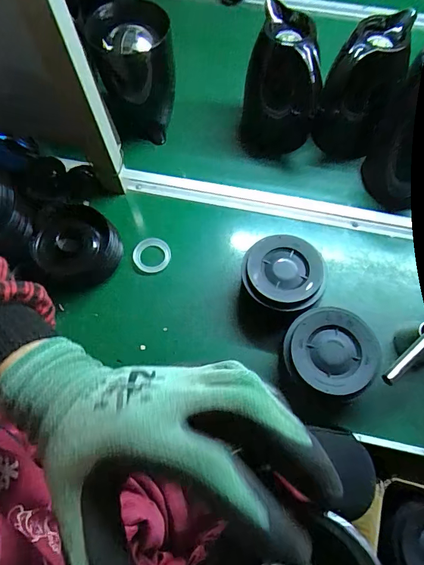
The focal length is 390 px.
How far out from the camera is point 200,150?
0.702 meters

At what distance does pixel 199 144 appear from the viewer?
705 mm

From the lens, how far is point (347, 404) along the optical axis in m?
0.522

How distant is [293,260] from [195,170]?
0.251m

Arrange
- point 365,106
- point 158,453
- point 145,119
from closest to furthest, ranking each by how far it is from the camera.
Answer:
point 158,453
point 365,106
point 145,119

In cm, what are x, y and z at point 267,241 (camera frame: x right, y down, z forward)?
(8.1, -5.9, 57.4)

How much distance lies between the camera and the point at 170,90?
2.062 feet

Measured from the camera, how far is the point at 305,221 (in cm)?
65.5

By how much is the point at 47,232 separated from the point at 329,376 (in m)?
0.468

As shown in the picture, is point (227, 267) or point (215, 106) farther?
point (215, 106)

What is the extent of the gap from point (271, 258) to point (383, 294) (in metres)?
0.188

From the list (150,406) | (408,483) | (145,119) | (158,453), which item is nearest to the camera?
(158,453)

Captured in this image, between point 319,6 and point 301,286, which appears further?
point 319,6

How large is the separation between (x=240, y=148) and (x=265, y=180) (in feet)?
0.255

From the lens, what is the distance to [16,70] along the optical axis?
1.751 ft

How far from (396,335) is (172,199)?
415mm

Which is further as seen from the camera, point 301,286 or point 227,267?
point 227,267

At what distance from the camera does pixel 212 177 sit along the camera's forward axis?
68.6 cm

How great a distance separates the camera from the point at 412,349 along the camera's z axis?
507 mm

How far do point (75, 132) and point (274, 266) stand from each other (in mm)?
375

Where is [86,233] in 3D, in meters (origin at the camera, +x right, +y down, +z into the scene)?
(-0.200, -0.077, 0.629)

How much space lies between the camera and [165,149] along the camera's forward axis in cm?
71.0

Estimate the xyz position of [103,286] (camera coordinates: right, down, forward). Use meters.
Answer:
(-0.171, 0.007, 0.624)
